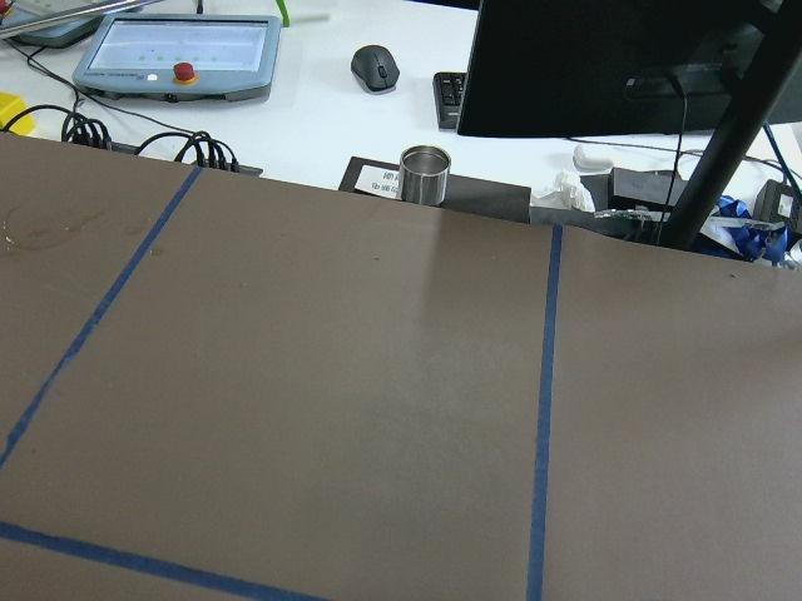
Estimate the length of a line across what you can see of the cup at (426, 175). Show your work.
Real size: about 5.5 cm
Opposite edges: (398, 171), (447, 178)
Size in pixels = sqrt((447 - 398)^2 + (178 - 171)^2) = 49 px
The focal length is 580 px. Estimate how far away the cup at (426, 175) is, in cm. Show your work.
Depth = focal length * real size / size in pixels = 580 * 5.5 / 49 = 65.1 cm
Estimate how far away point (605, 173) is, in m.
0.82
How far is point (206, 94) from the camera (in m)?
0.87
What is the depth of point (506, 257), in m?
0.58
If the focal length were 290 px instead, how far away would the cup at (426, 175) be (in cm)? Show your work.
Depth = focal length * real size / size in pixels = 290 * 5.5 / 49 = 32.6 cm
